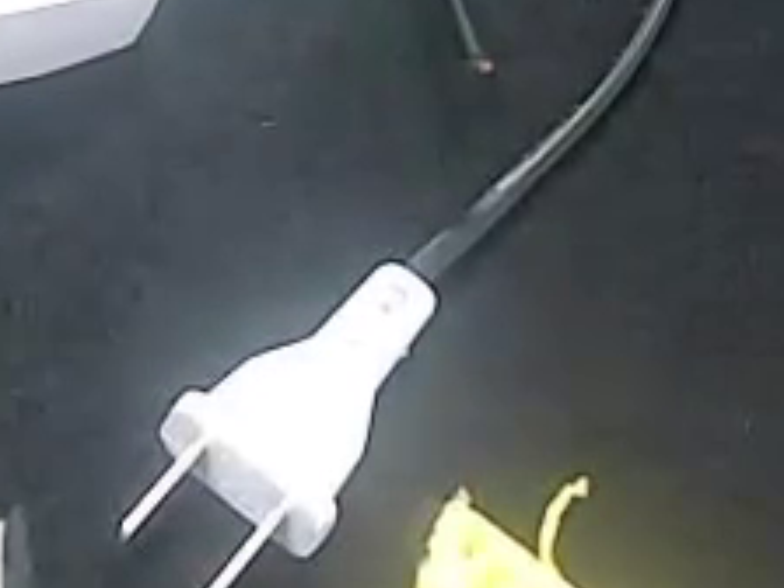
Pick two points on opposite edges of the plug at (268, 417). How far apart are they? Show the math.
Actual size: about 2.0 cm
Opposite edges: (213, 392), (358, 460)
Size in the image = sqrt((358 - 213)^2 + (460 - 392)^2) = 160 px
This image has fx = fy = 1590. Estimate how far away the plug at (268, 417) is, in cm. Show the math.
Depth = focal length * actual size / size in the image = 1590 * 2.0 / 160 = 19.9 cm
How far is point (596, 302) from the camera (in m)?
0.224
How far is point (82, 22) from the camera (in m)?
0.213
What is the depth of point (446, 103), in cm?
23.3
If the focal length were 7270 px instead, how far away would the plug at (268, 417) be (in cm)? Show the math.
Depth = focal length * actual size / size in the image = 7270 * 2.0 / 160 = 90.9 cm
